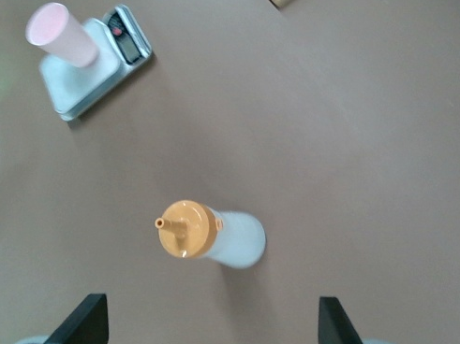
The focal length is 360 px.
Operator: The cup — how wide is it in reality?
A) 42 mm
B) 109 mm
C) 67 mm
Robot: C
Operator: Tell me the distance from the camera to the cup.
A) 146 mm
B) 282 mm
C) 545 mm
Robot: C
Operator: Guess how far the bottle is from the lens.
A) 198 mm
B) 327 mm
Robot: B
